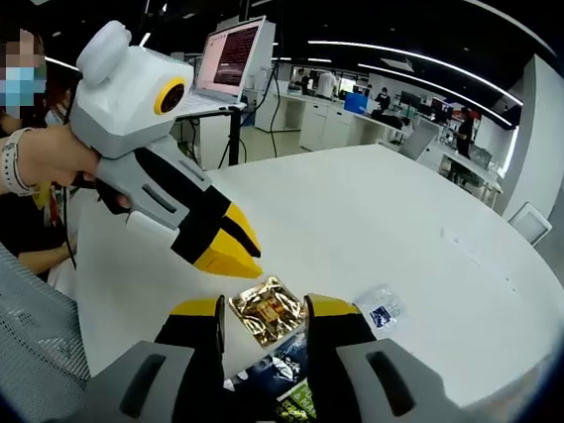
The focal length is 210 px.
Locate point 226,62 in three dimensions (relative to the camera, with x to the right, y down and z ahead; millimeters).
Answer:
(-144, -407, 455)

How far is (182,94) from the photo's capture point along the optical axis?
113 millimetres

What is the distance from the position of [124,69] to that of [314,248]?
0.28m

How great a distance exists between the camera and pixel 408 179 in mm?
604

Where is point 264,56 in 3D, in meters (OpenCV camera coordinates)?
(-0.305, -3.192, 3.478)

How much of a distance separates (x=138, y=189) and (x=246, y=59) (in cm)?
45.4

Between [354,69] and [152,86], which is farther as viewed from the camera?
[354,69]

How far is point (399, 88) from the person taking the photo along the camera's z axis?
4243 millimetres

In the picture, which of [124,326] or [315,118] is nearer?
[124,326]

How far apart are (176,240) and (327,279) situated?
18.6 centimetres

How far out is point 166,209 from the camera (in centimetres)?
11.6

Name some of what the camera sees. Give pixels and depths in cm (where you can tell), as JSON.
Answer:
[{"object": "table", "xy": [368, 223], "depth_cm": 35.8}, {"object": "stand", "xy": [235, 136], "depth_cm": 66.7}, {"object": "mesh chair", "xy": [1, 302]}, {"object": "gold sachet", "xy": [269, 307], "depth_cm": 20.1}]

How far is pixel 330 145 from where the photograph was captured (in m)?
2.58

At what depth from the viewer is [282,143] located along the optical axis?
3.08 metres

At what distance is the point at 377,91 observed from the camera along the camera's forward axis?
4527 mm

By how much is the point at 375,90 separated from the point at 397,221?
5.74 metres

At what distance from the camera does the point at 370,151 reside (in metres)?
0.81

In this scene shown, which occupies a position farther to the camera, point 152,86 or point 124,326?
point 124,326
